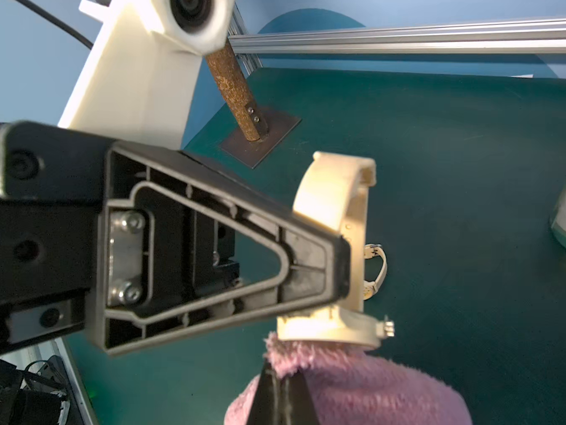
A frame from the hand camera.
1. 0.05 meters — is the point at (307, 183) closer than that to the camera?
Nope.
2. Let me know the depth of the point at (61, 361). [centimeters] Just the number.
45.5
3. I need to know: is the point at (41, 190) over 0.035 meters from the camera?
Yep.
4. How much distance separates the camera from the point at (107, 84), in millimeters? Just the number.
96
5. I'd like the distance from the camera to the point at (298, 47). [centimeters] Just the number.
64.8
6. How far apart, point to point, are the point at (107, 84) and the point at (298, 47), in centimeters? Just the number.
64.0
